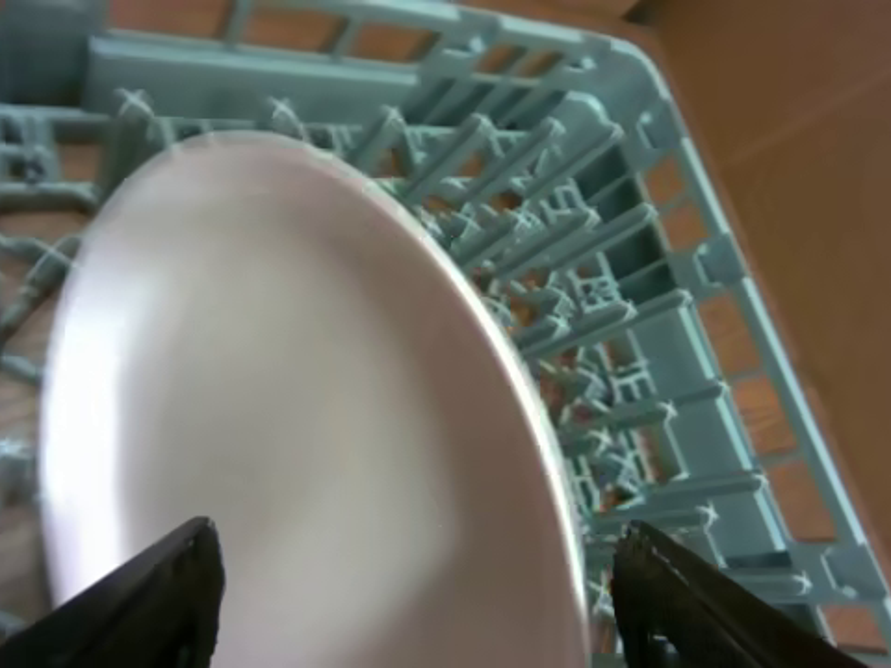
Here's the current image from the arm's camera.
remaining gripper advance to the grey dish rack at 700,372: 253 mm
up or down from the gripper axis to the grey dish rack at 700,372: down
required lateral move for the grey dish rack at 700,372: right
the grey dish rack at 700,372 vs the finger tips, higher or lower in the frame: higher
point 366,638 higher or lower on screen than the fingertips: lower
